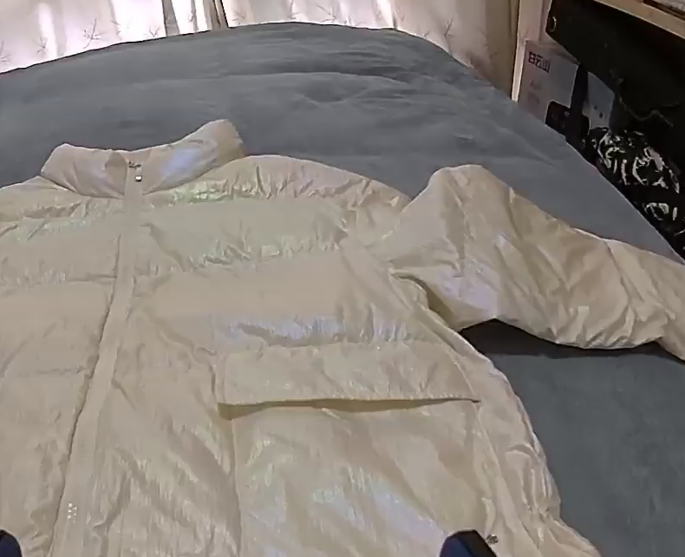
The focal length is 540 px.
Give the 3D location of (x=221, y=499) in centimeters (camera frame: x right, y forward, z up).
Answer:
(-6.4, 26.6, -12.0)

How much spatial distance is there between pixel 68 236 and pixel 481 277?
0.38 metres

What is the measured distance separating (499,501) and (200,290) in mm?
276

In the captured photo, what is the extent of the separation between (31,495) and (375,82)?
2.803 ft

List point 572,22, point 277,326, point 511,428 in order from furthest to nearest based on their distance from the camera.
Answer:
point 572,22 > point 277,326 > point 511,428

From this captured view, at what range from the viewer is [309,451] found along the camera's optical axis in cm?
29.9

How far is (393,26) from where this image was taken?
1369 millimetres

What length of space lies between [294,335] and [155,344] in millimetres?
100

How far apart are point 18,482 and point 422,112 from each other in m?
0.76

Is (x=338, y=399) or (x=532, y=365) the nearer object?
(x=338, y=399)

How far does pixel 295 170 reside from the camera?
0.57 metres

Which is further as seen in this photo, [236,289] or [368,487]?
[236,289]

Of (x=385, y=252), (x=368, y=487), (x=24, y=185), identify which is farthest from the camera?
(x=24, y=185)

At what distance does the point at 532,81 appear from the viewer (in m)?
1.33

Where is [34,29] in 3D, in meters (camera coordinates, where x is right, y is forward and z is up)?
(-0.751, 1.131, 0.707)

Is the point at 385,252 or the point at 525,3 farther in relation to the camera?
the point at 525,3

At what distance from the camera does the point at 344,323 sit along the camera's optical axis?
0.39 metres

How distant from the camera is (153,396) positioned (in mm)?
319

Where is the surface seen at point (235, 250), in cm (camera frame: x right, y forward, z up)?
(-9.4, 46.8, 2.6)

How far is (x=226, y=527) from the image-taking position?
0.25 meters

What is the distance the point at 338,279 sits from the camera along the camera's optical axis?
436mm

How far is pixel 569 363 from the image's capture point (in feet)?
1.36

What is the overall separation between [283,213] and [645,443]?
38.3cm
